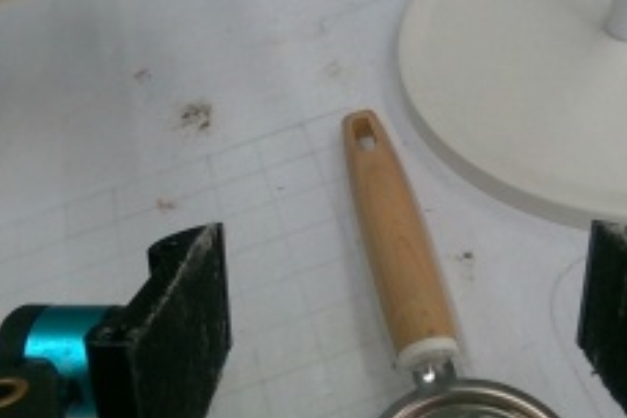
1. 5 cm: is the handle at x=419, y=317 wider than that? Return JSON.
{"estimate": false}
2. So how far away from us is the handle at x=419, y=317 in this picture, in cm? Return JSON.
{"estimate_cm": 20.0}
